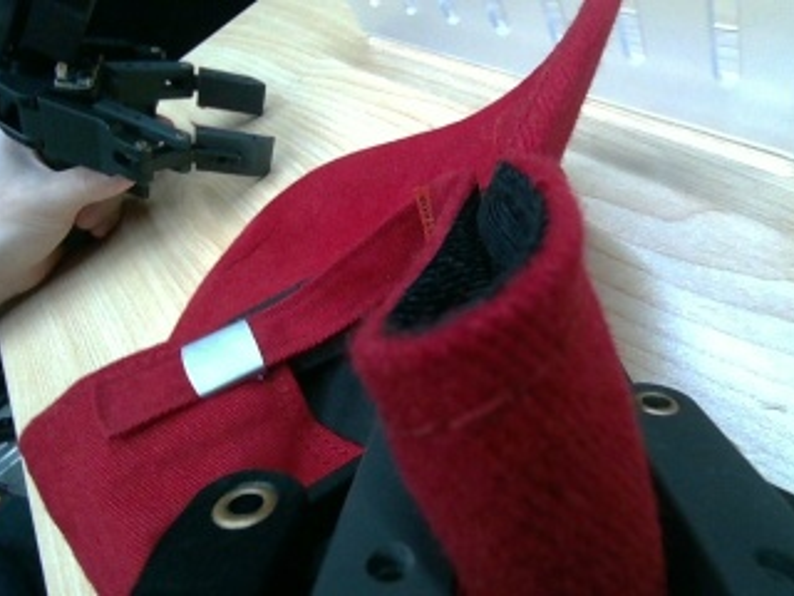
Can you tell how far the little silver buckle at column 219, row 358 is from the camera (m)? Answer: 0.204 metres
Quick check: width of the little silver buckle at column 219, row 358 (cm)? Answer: 2.8 centimetres
